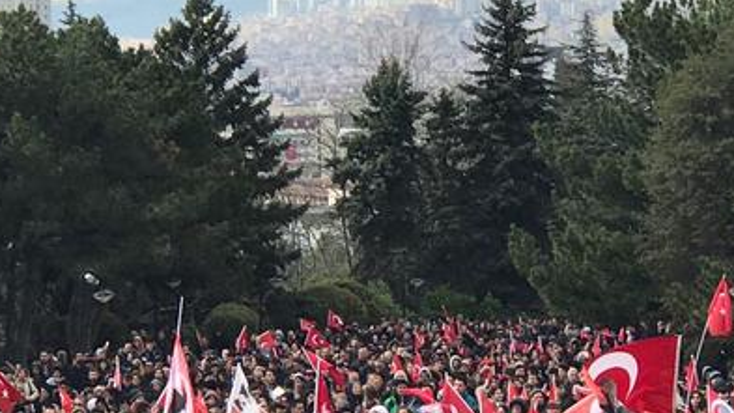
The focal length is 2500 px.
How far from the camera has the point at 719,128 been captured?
176 ft

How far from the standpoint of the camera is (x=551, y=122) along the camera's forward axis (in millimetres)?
76587

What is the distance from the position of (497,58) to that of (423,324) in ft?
48.2

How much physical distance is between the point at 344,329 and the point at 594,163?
27.8ft

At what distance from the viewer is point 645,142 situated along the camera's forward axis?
61056 millimetres

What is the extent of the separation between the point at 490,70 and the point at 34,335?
66.8 feet

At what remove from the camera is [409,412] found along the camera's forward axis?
29452mm

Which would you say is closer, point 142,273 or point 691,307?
point 691,307

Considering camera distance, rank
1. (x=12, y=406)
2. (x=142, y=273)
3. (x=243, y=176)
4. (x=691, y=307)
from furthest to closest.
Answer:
(x=243, y=176) > (x=142, y=273) > (x=691, y=307) > (x=12, y=406)

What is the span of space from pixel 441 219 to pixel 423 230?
933 millimetres

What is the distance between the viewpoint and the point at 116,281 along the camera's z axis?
60.4 m

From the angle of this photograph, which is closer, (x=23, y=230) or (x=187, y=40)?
(x=23, y=230)

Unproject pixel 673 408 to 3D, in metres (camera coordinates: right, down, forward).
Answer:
(2.46, 1.62, 20.05)

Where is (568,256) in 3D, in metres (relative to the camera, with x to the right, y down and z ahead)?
(4.85, 1.21, 60.11)

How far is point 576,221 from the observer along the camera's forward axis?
6233 centimetres

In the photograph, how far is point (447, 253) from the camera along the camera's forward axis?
79.5 metres

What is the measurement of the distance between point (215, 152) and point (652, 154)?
20.9 meters

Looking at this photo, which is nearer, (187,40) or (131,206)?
(131,206)

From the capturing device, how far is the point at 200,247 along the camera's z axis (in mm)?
64074

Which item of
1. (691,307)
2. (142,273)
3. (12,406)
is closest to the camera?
(12,406)

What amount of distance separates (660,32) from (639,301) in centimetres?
704

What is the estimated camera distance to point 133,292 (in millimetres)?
65838

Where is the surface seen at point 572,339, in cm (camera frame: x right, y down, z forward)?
(434, 280, 5279)
